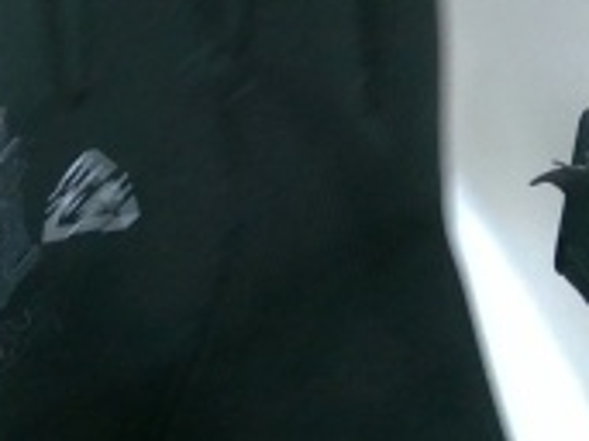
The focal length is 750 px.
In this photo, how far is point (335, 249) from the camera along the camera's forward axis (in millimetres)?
224

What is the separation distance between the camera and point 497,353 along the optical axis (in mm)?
227

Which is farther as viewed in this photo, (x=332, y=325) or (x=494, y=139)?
(x=494, y=139)

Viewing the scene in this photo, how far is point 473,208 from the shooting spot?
0.237 meters

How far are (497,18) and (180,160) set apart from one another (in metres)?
0.119

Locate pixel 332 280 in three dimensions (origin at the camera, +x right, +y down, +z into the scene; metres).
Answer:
(0.011, 0.017, 0.221)

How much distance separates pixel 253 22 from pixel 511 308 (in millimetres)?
119

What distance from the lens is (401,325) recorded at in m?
0.221

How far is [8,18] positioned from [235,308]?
0.366 ft

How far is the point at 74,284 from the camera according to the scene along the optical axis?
0.204m

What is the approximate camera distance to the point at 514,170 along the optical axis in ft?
0.793

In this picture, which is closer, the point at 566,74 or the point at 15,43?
the point at 15,43

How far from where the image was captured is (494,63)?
0.819 feet

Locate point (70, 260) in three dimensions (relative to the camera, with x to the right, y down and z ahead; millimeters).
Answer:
(-62, 11, 205)

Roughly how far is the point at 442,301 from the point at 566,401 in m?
0.046

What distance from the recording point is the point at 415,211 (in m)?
0.230

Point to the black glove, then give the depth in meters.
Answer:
(239, 273), 0.217 meters

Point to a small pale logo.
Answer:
(91, 198)
